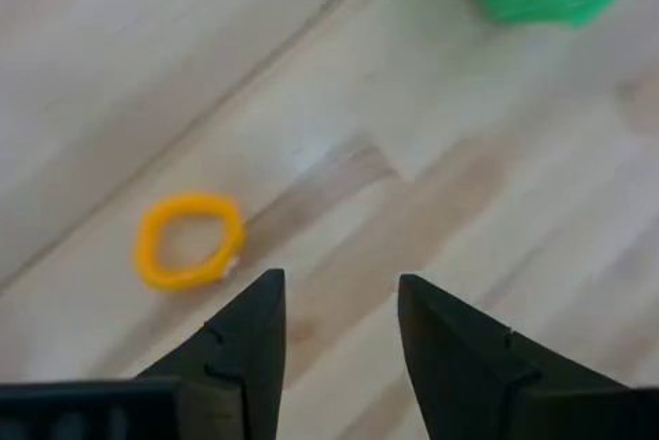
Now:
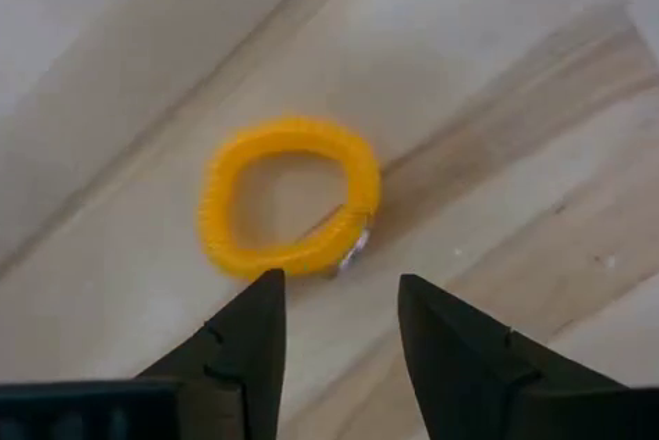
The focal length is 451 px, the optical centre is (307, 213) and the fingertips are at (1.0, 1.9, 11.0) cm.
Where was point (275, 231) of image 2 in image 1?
[181, 261]
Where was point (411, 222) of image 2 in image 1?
[264, 251]
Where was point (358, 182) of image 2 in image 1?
[234, 228]
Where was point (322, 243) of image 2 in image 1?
[211, 264]
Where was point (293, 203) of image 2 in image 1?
[191, 244]
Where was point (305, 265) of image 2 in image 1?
[201, 278]
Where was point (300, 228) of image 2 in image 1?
[196, 258]
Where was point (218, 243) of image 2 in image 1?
[148, 268]
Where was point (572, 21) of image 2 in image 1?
[343, 139]
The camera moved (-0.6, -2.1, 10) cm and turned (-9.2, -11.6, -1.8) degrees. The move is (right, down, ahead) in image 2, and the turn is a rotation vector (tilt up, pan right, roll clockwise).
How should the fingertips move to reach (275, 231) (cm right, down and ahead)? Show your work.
Same point in image 1: (181, 261)
Lens distortion: small
Without the rotation = (181, 261) rotated by (9.2, 11.6, 1.8) degrees = (276, 185)
Parallax in y = 185 − 231 = -46 px
Pixels from centre = 185 − 213 = -28 px
Depth = (focal length × move down − pixels from centre × move ahead) ÷ parallax = (451 × (-2.1) − (-28) × 10) ÷ (-46) = (-947.1 − (-280)) ÷ (-46) = -667.1 ÷ (-46) = 14.5 cm
Right of the camera = (x − centre x) × depth ÷ focal length = (275 − 307) × 14.5 ÷ 451 = -1.0 cm
Down from the camera = (y − centre y) × depth ÷ focal length = (231 − 213) × 14.5 ÷ 451 = 0.6 cm
Offset = (right, down, depth) − fingertips = (-1.0, 0.6, 14.5) − (1.0, 1.9, 11.0) = (-2.0, -1.3, 3.5) cm
Between the fingers? no
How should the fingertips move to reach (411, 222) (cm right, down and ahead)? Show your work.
Same point in image 1: (264, 251)
Lens distortion: small
Without the rotation = (264, 251) rotated by (9.2, 11.6, 1.8) degrees = (356, 178)
Parallax in x = 356 − 411 = -55 px
Pixels from centre = 356 − 307 = 49 px
Depth = (focal length × move right − pixels from centre × move ahead) ÷ parallax = (451 × (-0.6) − 49 × 10) ÷ (-55) = (-270.6 − 490) ÷ (-55) = -760.6 ÷ (-55) = 13.8 cm
Right of the camera = (x − centre x) × depth ÷ focal length = (411 − 307) × 13.8 ÷ 451 = 3.2 cm
Down from the camera = (y − centre y) × depth ÷ focal length = (222 − 213) × 13.8 ÷ 451 = 0.3 cm
Offset = (right, down, depth) − fingertips = (3.2, 0.3, 13.8) − (1.0, 1.9, 11.0) = (2.2, -1.6, 2.8) cm
Between the fingers? no
